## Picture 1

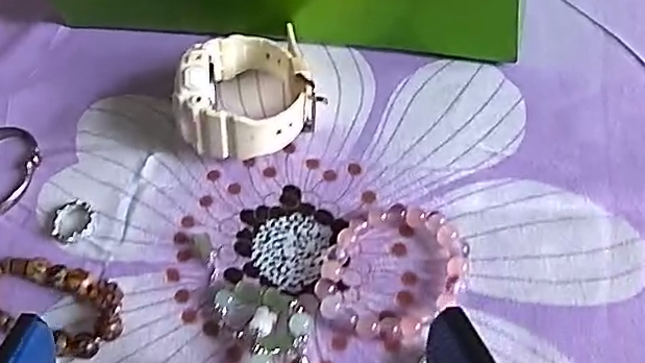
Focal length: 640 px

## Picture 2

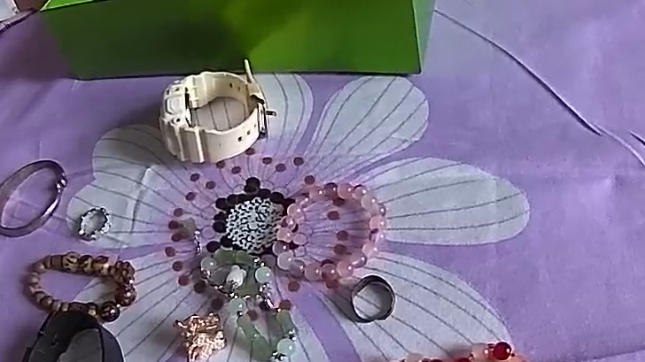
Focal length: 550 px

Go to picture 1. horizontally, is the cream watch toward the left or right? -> left
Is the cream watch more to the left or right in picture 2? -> left
